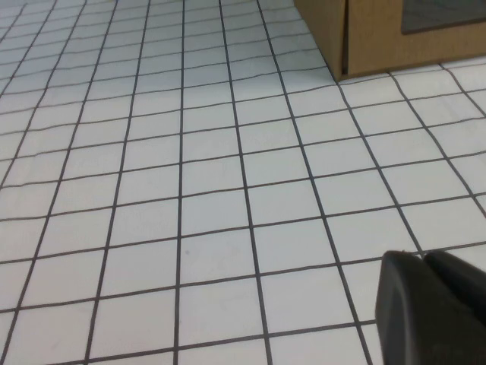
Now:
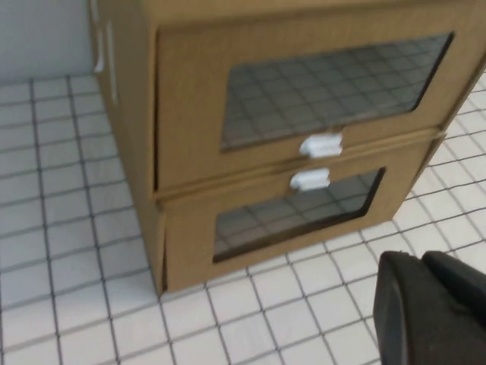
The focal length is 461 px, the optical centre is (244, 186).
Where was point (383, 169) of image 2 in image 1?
out of view
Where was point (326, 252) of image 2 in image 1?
out of view
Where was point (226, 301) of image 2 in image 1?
[416, 83]
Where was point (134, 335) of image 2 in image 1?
[308, 106]
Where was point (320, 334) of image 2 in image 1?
out of view
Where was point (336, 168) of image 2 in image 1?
out of view
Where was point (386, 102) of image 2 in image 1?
out of view
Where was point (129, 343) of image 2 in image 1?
[303, 110]
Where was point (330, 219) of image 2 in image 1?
out of view
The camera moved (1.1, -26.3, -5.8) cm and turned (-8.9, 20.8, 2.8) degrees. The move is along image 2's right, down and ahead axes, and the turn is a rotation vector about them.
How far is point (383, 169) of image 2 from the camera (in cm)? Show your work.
Same point in image 1: out of view, so can't triangulate
Estimated depth: about 44.9 cm
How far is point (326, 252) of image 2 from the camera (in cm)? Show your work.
Same point in image 1: out of view, so can't triangulate
Estimated depth: about 49.7 cm
